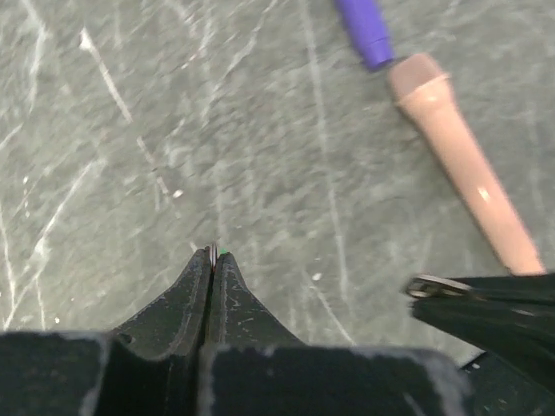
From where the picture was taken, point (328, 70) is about 16.9 in away.
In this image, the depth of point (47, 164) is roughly 13.7 in.
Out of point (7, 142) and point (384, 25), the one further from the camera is point (384, 25).
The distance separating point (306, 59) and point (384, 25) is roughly 3.8 in.
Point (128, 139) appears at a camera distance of 14.5 in.
